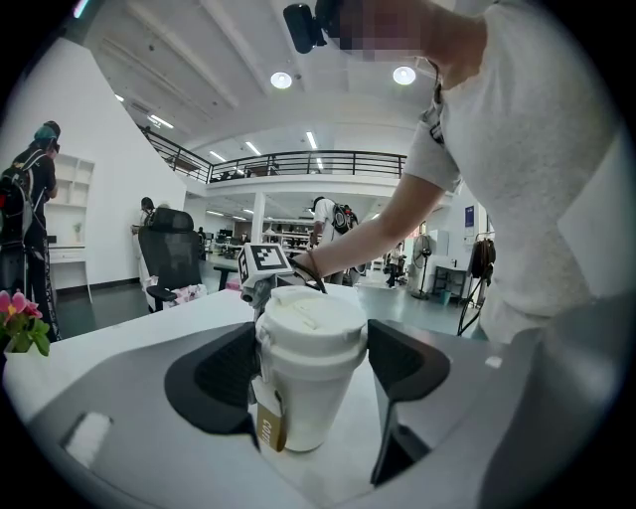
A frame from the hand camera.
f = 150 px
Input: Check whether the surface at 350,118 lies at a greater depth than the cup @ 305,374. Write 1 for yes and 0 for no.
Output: 1
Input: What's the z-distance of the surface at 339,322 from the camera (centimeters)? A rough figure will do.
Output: It's about 8 centimeters away.
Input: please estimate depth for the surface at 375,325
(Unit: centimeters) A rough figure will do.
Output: 8 centimeters.
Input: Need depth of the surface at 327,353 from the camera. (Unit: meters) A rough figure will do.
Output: Approximately 0.07 meters.
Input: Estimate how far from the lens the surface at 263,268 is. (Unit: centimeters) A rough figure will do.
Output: About 21 centimeters from the camera.
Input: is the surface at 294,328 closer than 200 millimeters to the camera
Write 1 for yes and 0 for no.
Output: 1
